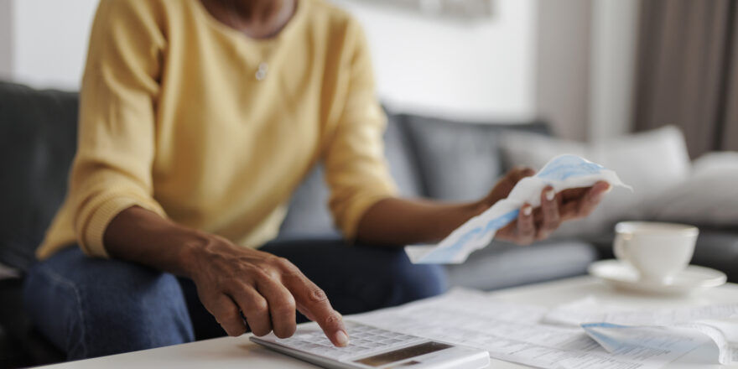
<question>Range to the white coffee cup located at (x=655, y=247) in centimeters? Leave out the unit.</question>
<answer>102.7</answer>
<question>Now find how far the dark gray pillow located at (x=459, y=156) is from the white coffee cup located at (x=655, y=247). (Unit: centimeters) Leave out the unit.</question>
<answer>97.5</answer>
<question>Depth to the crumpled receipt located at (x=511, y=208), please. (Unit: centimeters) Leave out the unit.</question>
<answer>91.0</answer>
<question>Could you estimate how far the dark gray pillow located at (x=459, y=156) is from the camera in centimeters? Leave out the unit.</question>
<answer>198.5</answer>
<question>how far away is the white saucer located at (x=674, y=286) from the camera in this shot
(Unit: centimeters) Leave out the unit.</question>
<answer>101.2</answer>
